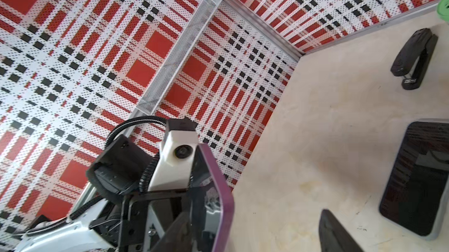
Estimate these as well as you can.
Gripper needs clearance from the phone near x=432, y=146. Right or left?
Left.

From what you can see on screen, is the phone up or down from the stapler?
Down.

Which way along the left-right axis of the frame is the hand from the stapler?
Left.

